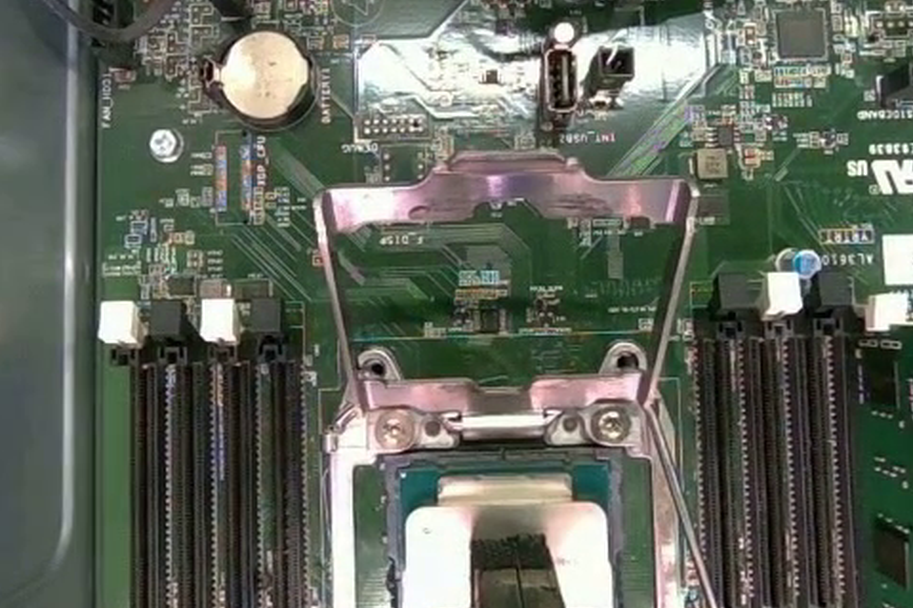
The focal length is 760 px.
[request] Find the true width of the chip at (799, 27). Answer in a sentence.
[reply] That'd be about 1.1 centimeters.
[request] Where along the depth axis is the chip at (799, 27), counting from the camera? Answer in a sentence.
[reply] It's about 17.4 centimeters away.
